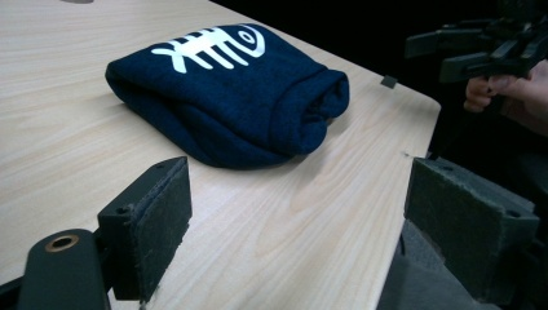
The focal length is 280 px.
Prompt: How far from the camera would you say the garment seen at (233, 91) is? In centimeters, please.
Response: 22.5

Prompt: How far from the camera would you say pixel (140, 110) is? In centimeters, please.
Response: 22.2

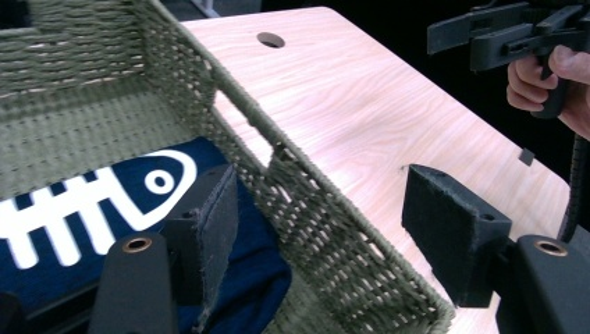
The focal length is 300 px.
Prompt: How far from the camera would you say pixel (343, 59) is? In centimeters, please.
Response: 55.6

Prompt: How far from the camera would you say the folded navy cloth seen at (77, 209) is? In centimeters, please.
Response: 20.0

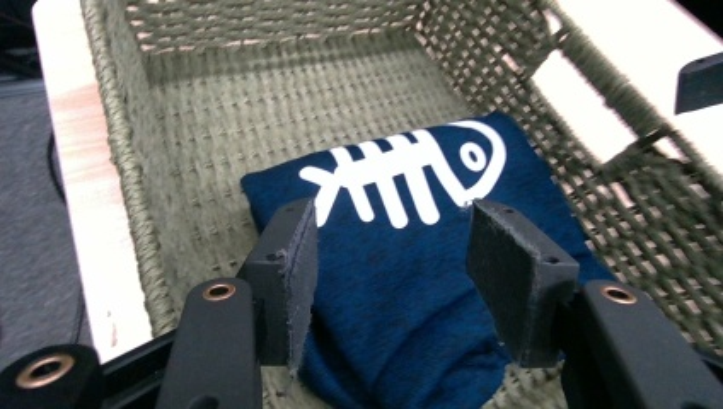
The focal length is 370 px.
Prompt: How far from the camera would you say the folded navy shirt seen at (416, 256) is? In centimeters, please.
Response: 21.1

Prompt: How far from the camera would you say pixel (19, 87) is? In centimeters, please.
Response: 99.8

